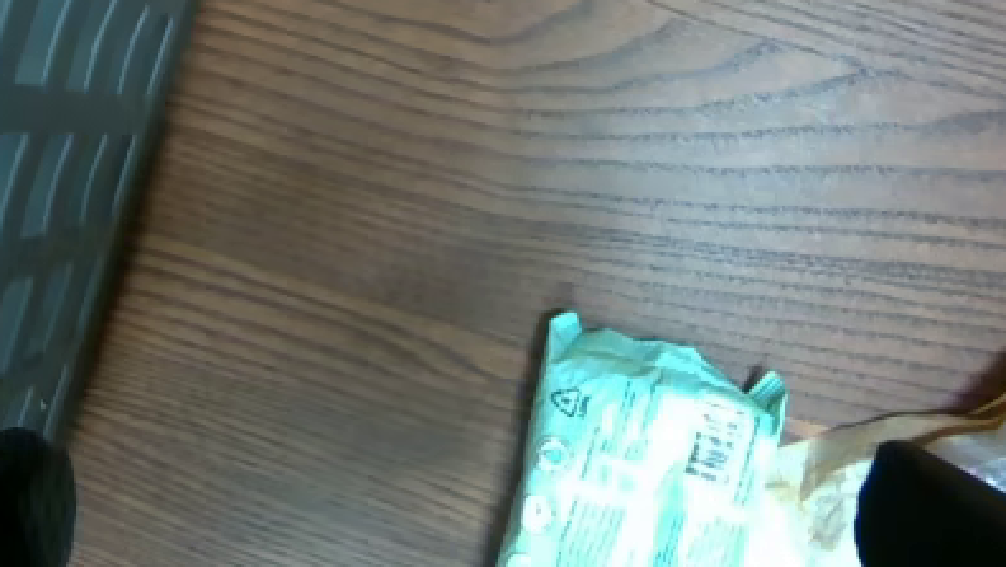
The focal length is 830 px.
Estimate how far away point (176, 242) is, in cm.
29.0
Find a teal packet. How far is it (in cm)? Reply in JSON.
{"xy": [649, 436], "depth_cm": 25.7}
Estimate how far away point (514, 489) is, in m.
0.28
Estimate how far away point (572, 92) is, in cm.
28.0
